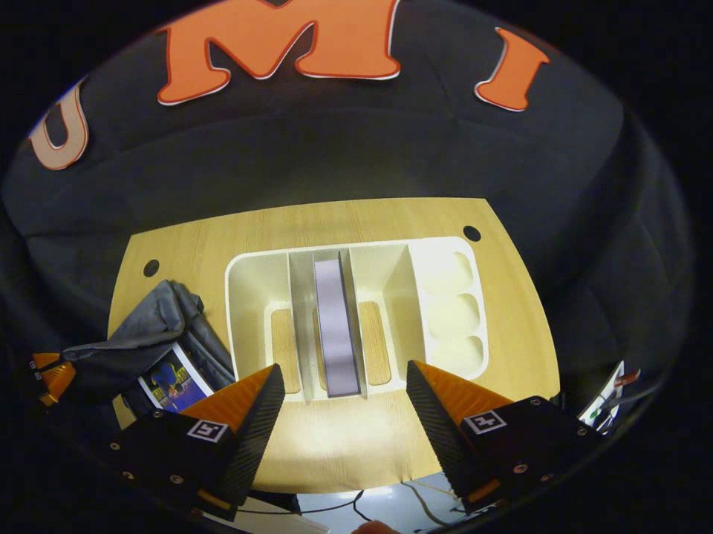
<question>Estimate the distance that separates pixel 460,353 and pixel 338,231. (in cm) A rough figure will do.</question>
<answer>Roughly 41cm.</answer>
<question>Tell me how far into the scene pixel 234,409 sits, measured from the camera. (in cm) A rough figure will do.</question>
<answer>Approximately 8cm.</answer>
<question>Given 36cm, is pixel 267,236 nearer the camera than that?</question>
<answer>No.</answer>
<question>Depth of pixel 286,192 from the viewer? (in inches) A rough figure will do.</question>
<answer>It's roughly 21in from the lens.</answer>
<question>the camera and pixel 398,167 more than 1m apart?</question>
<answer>No.</answer>
